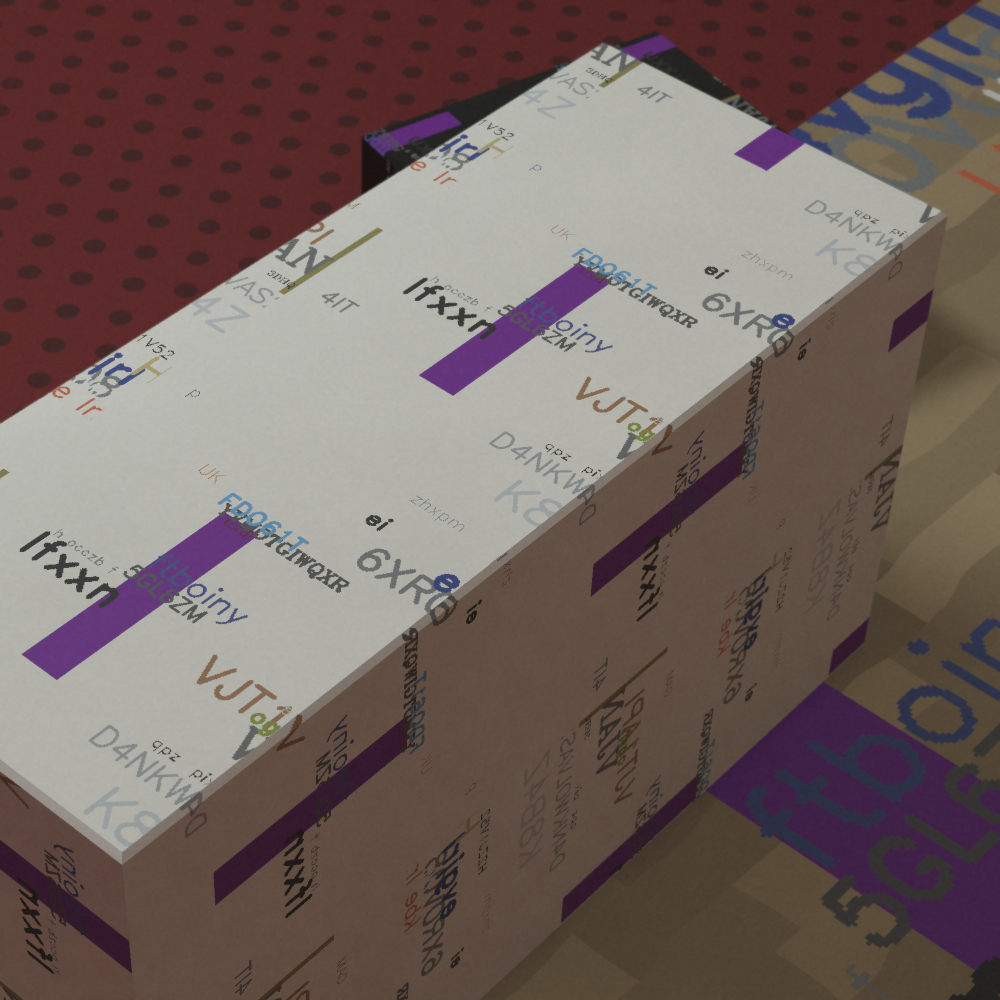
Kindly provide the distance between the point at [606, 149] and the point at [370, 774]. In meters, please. 0.113
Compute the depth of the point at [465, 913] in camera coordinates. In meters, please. 0.366
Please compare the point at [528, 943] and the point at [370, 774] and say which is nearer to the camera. point at [370, 774]
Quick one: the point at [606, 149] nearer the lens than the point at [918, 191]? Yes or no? Yes.
